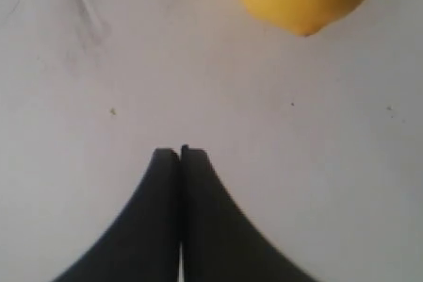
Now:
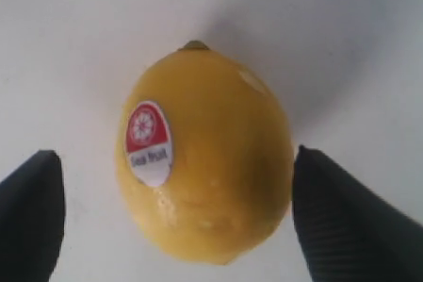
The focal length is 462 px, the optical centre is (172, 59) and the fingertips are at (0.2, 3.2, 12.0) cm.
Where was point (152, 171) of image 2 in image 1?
out of view
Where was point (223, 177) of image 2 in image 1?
out of view
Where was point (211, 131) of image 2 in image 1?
out of view
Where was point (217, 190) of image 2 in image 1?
out of view
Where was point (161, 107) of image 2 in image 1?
out of view
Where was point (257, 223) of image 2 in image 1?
out of view
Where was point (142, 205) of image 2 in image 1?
out of view
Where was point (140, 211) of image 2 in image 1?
out of view
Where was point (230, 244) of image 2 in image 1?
[328, 5]
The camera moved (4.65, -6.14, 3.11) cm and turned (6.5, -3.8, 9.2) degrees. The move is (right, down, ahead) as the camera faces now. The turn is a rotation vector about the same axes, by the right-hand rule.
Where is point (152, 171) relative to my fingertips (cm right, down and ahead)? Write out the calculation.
Same point in image 1: out of view, so can't triangulate
Depth ≈ 12.6 cm
Right of the camera = (x - centre x) · depth / focal length = (152 - 172) · 12.6 / 462 = -0.5 cm
Down from the camera = (y - centre y) · depth / focal length = (171 - 59) · 12.6 / 462 = 3.1 cm
Offset = (right, down, depth) - fingertips = (-0.5, 3.1, 12.6) - (0.2, 3.2, 12.0) = (-0.7, -0.1, 0.6) cm
Would the fingertips close on that exact spot? maybe
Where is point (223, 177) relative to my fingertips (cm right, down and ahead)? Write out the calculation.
Same point in image 1: out of view, so can't triangulate
Depth ≈ 12.2 cm
Right of the camera = (x - centre x) · depth / focal length = (223 - 172) · 12.2 / 462 = 1.3 cm
Down from the camera = (y - centre y) · depth / focal length = (177 - 59) · 12.2 / 462 = 3.1 cm
Offset = (right, down, depth) - fingertips = (1.3, 3.1, 12.2) - (0.2, 3.2, 12.0) = (1.1, -0.1, 0.2) cm
Would the fingertips close on that exact spot? yes
